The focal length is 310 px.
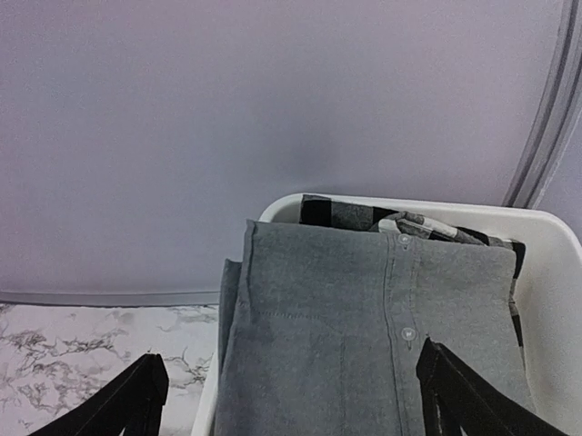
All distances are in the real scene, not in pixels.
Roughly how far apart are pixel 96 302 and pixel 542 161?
26.23 inches

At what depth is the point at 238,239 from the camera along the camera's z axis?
36.6cm

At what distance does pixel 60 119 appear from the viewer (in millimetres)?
244

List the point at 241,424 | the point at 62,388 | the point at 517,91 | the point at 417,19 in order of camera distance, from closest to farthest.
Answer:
the point at 241,424 → the point at 417,19 → the point at 517,91 → the point at 62,388

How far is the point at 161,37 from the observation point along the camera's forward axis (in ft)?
0.68

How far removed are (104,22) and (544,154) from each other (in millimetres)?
470

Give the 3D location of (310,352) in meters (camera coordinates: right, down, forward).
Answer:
(0.019, 0.095, 0.203)

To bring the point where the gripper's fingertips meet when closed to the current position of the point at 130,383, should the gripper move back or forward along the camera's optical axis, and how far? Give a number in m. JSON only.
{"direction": "back", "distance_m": 0.021}

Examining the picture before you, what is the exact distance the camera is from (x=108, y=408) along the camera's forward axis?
2.36 inches

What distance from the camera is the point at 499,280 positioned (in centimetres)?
25.5

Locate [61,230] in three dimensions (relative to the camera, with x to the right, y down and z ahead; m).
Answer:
(-0.295, 0.019, 0.345)

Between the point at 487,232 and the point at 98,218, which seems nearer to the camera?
the point at 487,232

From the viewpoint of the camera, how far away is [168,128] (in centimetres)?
26.4

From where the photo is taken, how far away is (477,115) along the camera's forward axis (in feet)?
0.87

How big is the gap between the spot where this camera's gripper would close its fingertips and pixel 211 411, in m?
0.12

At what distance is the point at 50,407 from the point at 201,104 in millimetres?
456

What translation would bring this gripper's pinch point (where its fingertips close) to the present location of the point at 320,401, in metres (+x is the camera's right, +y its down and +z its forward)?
(0.023, 0.069, 0.084)

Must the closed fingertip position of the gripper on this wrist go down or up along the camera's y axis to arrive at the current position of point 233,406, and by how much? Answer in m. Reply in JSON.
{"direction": "down", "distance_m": 0.067}

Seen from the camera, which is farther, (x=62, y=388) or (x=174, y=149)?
(x=62, y=388)

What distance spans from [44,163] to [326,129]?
0.31 metres

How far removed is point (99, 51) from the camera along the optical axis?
0.21 m

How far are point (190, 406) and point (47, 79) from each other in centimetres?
38.7

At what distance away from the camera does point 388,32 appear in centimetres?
21.3

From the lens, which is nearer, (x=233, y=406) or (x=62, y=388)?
(x=233, y=406)

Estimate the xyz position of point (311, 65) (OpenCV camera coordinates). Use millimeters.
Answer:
(23, -121, 233)

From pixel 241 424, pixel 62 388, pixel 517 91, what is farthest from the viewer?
pixel 62 388
